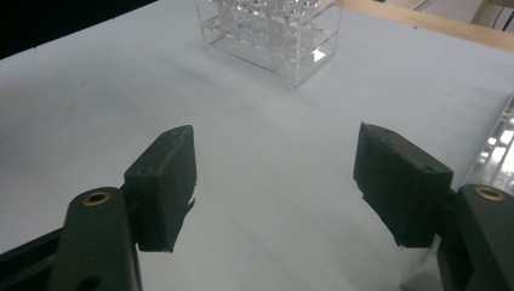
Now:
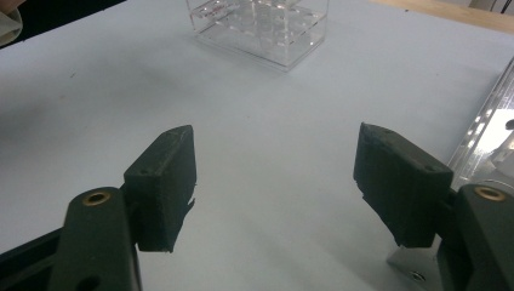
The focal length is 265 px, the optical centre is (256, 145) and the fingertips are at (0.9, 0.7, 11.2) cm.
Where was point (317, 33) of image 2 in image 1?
[327, 49]
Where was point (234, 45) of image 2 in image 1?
[244, 58]
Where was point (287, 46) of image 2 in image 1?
[299, 62]
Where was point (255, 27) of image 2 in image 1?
[266, 41]
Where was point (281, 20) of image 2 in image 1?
[293, 35]
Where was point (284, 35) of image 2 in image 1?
[296, 51]
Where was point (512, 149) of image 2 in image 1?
out of view
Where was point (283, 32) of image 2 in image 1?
[294, 47]
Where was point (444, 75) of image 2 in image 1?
[454, 95]
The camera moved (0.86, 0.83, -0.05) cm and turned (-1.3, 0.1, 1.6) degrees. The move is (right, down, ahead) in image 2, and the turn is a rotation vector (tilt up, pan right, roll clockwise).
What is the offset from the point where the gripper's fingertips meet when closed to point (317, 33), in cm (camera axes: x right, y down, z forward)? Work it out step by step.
Match in image 1: (327, 49)
Lens distortion: small
Without the rotation = (327, 49) rotated by (1.3, -0.1, -1.6) degrees = (324, 40)
Shift in x = 324 − 317 = 7 px, too small to triangulate
Depth by eye ≈ 31.2 cm
Right of the camera = (x − centre x) × depth ÷ focal length = (317 − 256) × 31.2 ÷ 265 = 7.2 cm
Down from the camera = (y − centre y) × depth ÷ focal length = (33 − 145) × 31.2 ÷ 265 = -13.2 cm
From the fingertips = (right, down, depth) − fingertips = (7.2, -13.2, 31.2) − (0.9, 0.7, 11.2) = (6.3, -13.9, 20.0) cm
If I closed now, would that point be between the fingertips? no
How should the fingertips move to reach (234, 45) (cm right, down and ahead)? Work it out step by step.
Match in image 1: (244, 58)
Lens distortion: small
Without the rotation = (244, 58) rotated by (1.3, -0.1, -1.6) degrees = (241, 52)
Shift in x = 241 − 234 = 7 px, too small to triangulate
Depth by eye ≈ 33.1 cm
Right of the camera = (x − centre x) × depth ÷ focal length = (234 − 256) × 33.1 ÷ 265 = -2.7 cm
Down from the camera = (y − centre y) × depth ÷ focal length = (45 − 145) × 33.1 ÷ 265 = -12.5 cm
From the fingertips = (right, down, depth) − fingertips = (-2.7, -12.5, 33.1) − (0.9, 0.7, 11.2) = (-3.6, -13.2, 21.9) cm
If I closed now, would that point be between the fingertips? no
